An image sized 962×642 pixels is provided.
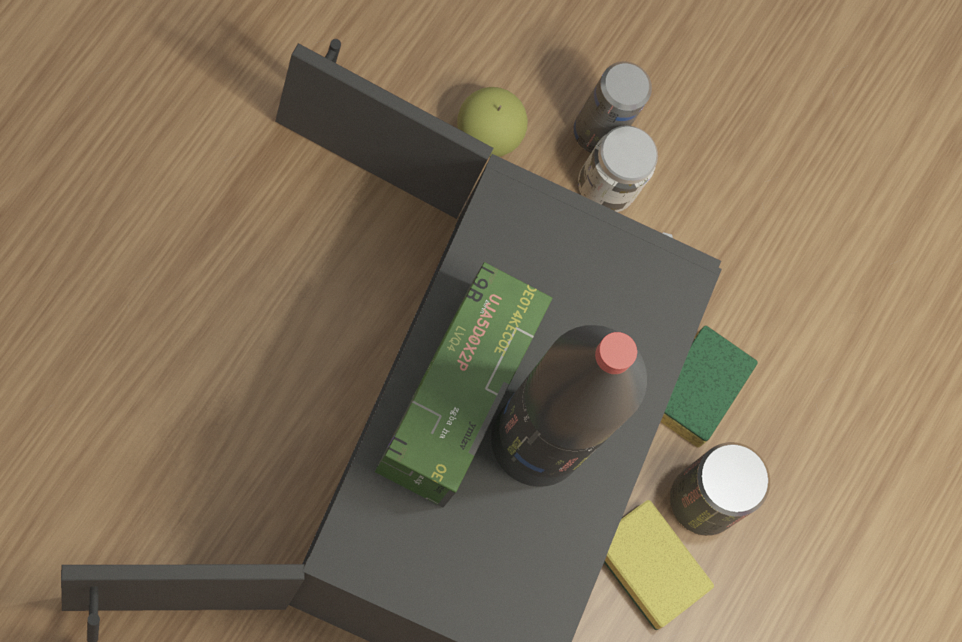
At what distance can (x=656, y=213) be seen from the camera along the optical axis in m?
2.266

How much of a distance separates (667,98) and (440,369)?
0.540 metres

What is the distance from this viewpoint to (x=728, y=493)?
207.6 cm

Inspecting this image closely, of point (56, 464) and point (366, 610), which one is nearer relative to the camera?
point (366, 610)

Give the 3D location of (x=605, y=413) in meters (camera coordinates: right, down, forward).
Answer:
(0.101, 0.076, 1.741)

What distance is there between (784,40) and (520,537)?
2.326 ft

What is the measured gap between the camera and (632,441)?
78.75 inches

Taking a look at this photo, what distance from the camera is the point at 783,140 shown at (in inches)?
91.25

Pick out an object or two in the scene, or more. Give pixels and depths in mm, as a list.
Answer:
- sponge [655,566]: 2130 mm
- bottle [569,405]: 1742 mm

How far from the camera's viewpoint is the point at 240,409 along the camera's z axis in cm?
212.5

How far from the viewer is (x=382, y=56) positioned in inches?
88.98

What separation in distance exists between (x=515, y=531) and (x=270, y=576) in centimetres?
22.8

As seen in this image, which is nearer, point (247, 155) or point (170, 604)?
point (170, 604)

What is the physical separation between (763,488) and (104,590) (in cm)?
63.9

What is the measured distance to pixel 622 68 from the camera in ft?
7.079

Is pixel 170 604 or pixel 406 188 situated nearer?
pixel 170 604

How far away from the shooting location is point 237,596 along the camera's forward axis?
198.7cm

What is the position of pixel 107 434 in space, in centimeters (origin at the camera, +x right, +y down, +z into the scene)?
(-36.6, 11.1, 209.4)
